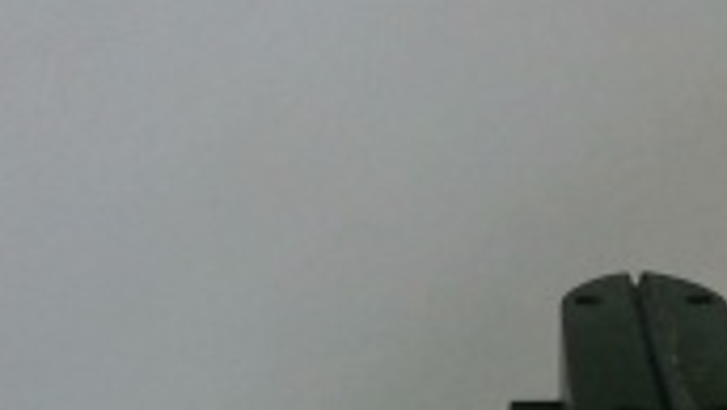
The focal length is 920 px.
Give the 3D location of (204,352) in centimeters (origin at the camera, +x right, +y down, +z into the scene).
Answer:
(-3.6, 3.5, 22.5)

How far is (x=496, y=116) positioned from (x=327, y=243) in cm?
5.4

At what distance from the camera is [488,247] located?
0.22 m

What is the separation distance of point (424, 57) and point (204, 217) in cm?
7.3

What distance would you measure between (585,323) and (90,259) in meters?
0.18

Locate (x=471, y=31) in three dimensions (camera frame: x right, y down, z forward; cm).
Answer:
(3.1, -4.8, 26.1)

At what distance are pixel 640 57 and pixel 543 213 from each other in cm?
5.4

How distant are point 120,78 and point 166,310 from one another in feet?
0.28

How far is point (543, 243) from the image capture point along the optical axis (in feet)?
0.70

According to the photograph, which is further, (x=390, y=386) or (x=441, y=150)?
(x=441, y=150)

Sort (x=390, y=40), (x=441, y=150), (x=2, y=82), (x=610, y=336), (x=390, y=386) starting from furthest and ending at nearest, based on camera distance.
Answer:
1. (x=2, y=82)
2. (x=390, y=40)
3. (x=441, y=150)
4. (x=390, y=386)
5. (x=610, y=336)

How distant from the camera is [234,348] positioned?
223 mm

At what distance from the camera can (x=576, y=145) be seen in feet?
0.74

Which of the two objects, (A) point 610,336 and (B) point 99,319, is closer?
(A) point 610,336

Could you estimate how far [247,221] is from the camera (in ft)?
0.80

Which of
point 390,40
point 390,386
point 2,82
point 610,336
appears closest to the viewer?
point 610,336

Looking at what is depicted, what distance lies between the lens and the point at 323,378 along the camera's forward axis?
0.692 ft

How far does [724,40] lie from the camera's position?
23.2cm

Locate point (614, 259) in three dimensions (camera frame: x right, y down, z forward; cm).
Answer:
(5.7, 1.2, 20.4)

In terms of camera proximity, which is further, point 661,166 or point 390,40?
point 390,40

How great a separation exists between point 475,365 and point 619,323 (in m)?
0.10

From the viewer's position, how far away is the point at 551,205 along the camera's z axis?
218 mm

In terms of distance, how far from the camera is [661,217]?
8.13 inches
